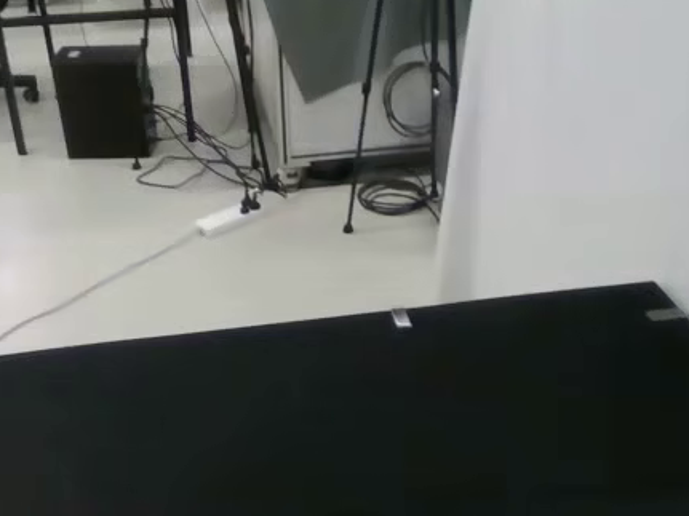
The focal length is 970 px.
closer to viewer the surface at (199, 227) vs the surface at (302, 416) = surface at (302, 416)
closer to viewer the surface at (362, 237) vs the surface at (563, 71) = surface at (563, 71)
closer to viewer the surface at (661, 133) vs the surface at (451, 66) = surface at (661, 133)
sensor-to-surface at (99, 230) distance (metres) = 3.0
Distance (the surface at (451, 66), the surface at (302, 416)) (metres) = 1.8
